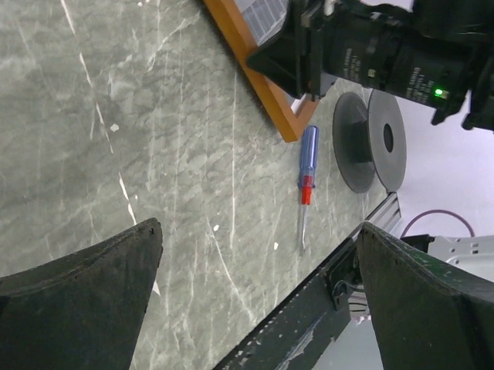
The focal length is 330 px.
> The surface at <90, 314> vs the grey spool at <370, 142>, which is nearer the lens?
The nearer one is the surface at <90, 314>.
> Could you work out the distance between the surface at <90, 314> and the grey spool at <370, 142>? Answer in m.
approx 0.504 m
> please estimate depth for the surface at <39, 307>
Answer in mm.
Its depth is about 74 mm.
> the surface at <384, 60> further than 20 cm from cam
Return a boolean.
true
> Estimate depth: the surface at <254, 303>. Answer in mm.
Approximately 395 mm.
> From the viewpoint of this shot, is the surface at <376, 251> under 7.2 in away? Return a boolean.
true
